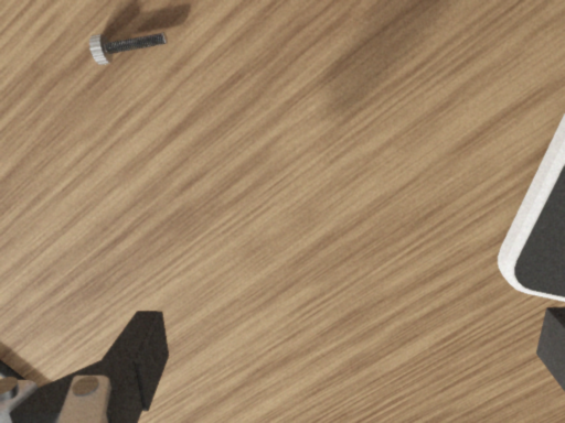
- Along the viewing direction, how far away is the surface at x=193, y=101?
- 4.9 inches
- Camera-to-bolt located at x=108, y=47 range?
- 4.5 inches
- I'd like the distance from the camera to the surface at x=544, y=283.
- 5.4 inches
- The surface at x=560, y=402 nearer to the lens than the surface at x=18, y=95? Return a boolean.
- False
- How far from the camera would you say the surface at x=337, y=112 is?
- 4.9 inches
